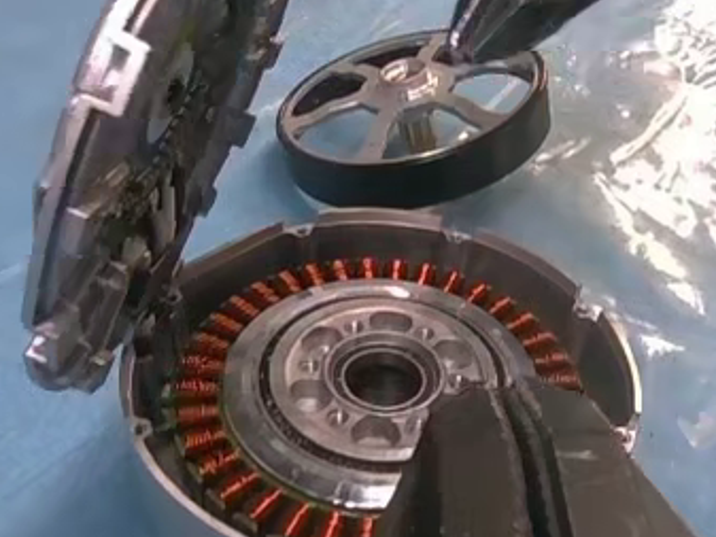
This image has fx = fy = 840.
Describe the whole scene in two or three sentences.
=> An opened, round metal housing with a ring of copper windings and a central bearing sits on a shiny blue surface. Behind it lies a spoked metal wheel with a dark rim, and a dark, round part is tilted up on the left. Dark gripper-like parts reach in from the bottom and top edges, and bright glare shows on the right.
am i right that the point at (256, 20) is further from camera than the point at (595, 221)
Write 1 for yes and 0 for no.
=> 0
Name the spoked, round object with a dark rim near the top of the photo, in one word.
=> Wheel
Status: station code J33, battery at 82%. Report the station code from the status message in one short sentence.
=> The station code is J33.
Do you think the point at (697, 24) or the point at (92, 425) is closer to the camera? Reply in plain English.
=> The closer one is the point at (92, 425).
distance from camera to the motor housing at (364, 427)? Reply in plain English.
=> Roughly 148 mm from the viewpoint.
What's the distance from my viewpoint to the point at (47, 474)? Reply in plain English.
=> The camera is 170 mm from the point at (47, 474).
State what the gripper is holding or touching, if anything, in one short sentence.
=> It isn't clear from this view that the gripper is holding anything.
